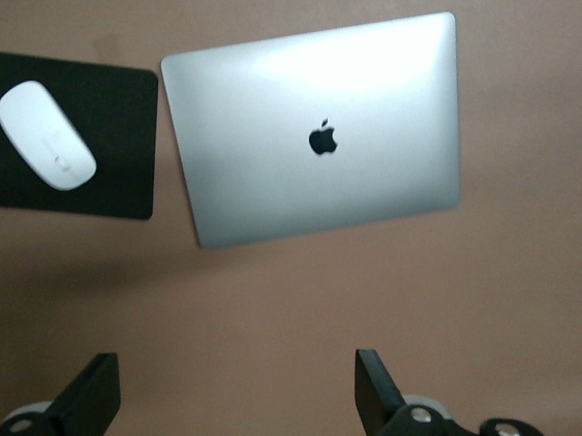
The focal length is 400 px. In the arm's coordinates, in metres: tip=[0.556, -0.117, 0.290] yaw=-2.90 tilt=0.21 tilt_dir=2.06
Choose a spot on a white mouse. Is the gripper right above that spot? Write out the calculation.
White mouse: at (35, 124)
Where the gripper would land: (241, 191)
Gap right in the image ≈ -0.200 m
Gap up in the image ≈ 0.080 m
Image right, in the arm's axes = (cos(yaw), sin(yaw)) = (cos(-2.90), sin(-2.90)) = (-0.971, -0.239)
Image up, in the arm's axes = (-sin(yaw), cos(yaw)) = (0.239, -0.971)
Move = gap right · image right + gap up · image up = -0.200 · (-0.971, -0.239) + 0.080 · (0.239, -0.971) = (0.213, -0.030) m
New position = tip + move = (0.556, -0.117) + (0.213, -0.030) = (0.769, -0.147) m
Distance to move = √(0.213² + (-0.030)²) = 0.215 m
Lined up (within 0.02 m)? 0.215 ≥ 0.02, so no
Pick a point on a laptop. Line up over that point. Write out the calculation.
Laptop: at (308, 132)
Where the gripper would land: (241, 191)
Gap right in the image ≈ 0.074 m
Gap up in the image ≈ 0.062 m
Image right, in the arm's axes = (cos(yaw), sin(yaw)) = (cos(-2.90), sin(-2.90)) = (-0.971, -0.239)
Image up, in the arm's axes = (-sin(yaw), cos(yaw)) = (0.239, -0.971)
Move = gap right · image right + gap up · image up = 0.074 · (-0.971, -0.239) + 0.062 · (0.239, -0.971) = (-0.057, -0.078) m
New position = tip + move = (0.556, -0.117) + (-0.057, -0.078) = (0.499, -0.195) m
Distance to move = √((-0.057)² + (-0.078)²) = 0.097 m
Lined up to begin with (within 0.02 m)? 0.097 ≥ 0.02, so no
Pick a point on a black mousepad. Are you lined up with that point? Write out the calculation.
Black mousepad: at (109, 101)
Where the gripper would land: (241, 191)
Gap right in the image ≈ -0.132 m
Gap up in the image ≈ 0.099 m
Image right, in the arm's axes = (cos(yaw), sin(yaw)) = (cos(-2.90), sin(-2.90)) = (-0.971, -0.239)
Image up, in the arm's axes = (-sin(yaw), cos(yaw)) = (0.239, -0.971)
Move = gap right · image right + gap up · image up = -0.132 · (-0.971, -0.239) + 0.099 · (0.239, -0.971) = (0.152, -0.065) m
New position = tip + move = (0.556, -0.117) + (0.152, -0.065) = (0.708, -0.182) m
Distance to move = √(0.152² + (-0.065)²) = 0.165 m
Lined up (within 0.02 m)? 0.165 ≥ 0.02, so no
